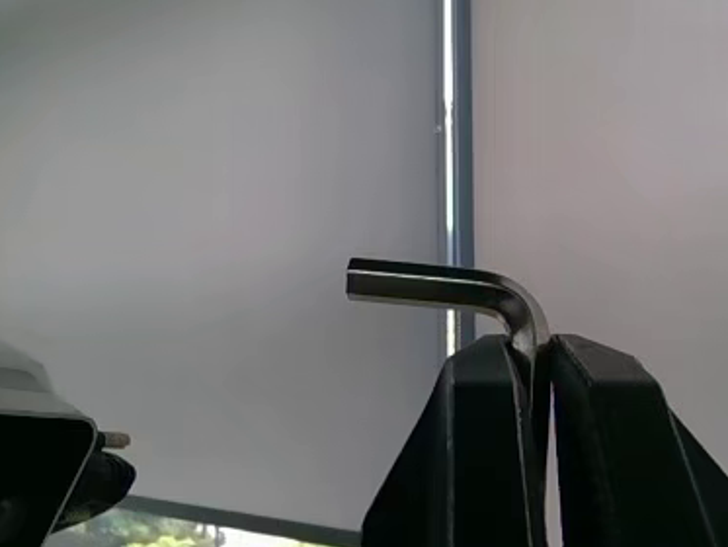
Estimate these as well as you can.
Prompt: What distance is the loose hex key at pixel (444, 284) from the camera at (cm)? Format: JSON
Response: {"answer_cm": 10.7}

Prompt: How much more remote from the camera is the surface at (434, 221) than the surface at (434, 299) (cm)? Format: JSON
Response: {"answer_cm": 66.9}

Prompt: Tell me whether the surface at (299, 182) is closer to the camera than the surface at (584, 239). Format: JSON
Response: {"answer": false}

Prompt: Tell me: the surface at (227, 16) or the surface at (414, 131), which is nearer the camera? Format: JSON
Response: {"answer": "surface at (414, 131)"}

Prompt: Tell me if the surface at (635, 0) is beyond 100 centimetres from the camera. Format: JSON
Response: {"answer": false}

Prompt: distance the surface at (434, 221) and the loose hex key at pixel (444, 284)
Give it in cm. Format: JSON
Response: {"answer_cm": 67.5}

